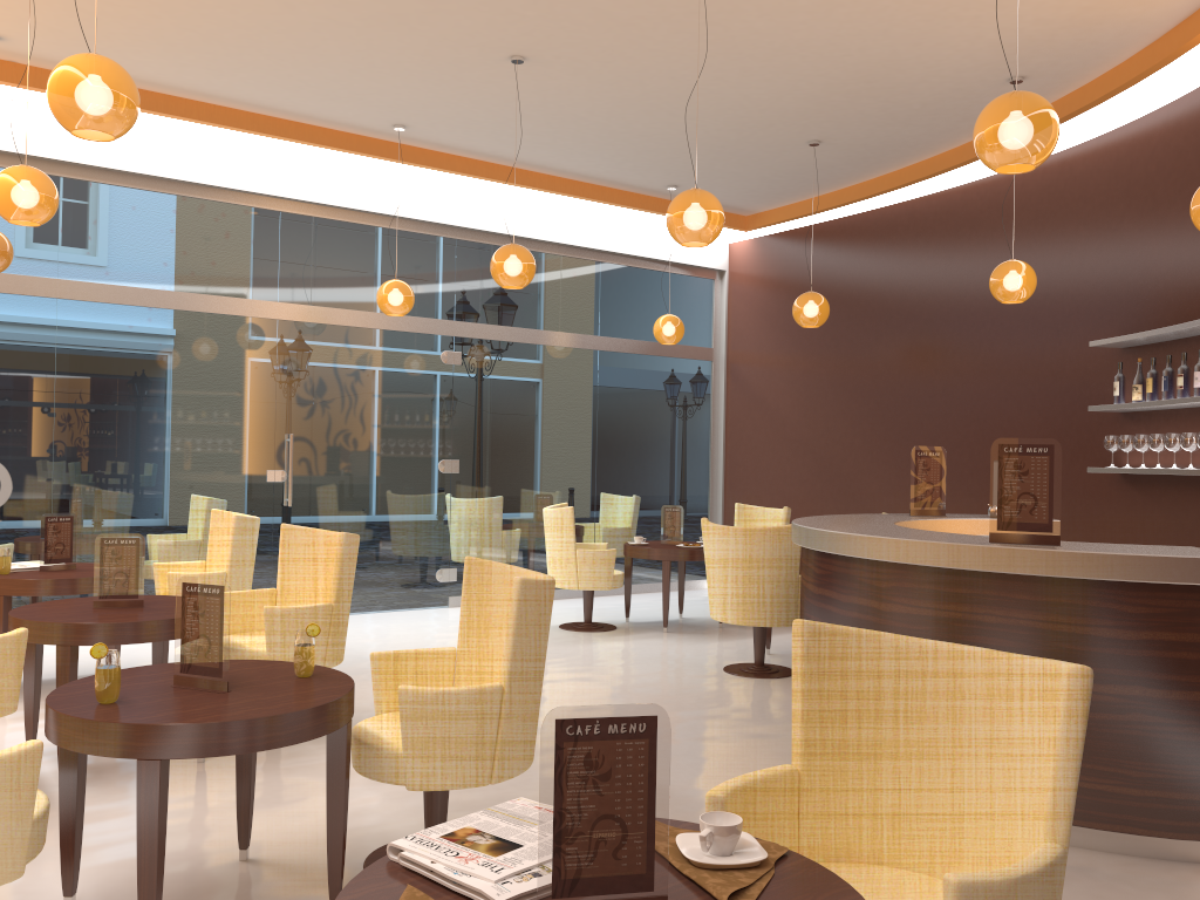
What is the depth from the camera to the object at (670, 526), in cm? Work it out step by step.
Opposite edges: (672, 504), (672, 542)
Actual span across the line of sight ≈ 32.0 cm
Span in the image = 542 - 504 = 38 px
Focal length ≈ 1040 px
Depth = focal length * actual span / span in the image = 1040 * 32.0 / 38 = 875.8 cm
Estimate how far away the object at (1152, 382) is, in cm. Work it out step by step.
Opposite edges: (1152, 358), (1151, 401)
Actual span across the line of sight ≈ 27.3 cm
Span in the image = sqrt((1152 - 1151)^2 + (401 - 358)^2) = 43 px
Depth = focal length * actual span / span in the image = 1040 * 27.3 / 43 = 660.3 cm
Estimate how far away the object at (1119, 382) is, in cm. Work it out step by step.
Opposite edges: (1119, 363), (1119, 403)
Actual span across the line of sight ≈ 27.4 cm
Span in the image = 403 - 363 = 40 px
Depth = focal length * actual span / span in the image = 1040 * 27.4 / 40 = 712.4 cm
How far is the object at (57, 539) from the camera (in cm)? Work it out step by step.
Opposite edges: (58, 514), (57, 570)
Actual span across the line of sight ≈ 32.7 cm
Span in the image = sqrt((58 - 57)^2 + (570 - 514)^2) = 56 px
Depth = focal length * actual span / span in the image = 1040 * 32.7 / 56 = 607.3 cm
